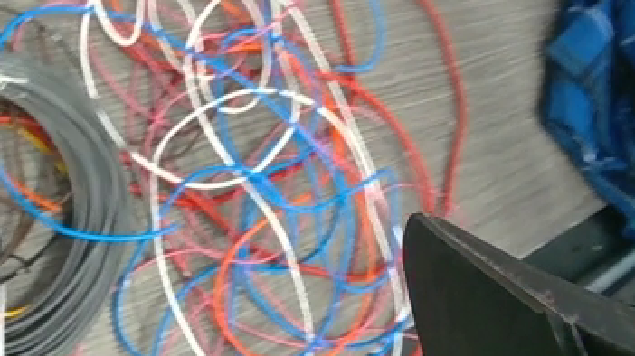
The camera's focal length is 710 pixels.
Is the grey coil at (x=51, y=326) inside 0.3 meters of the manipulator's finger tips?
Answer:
yes
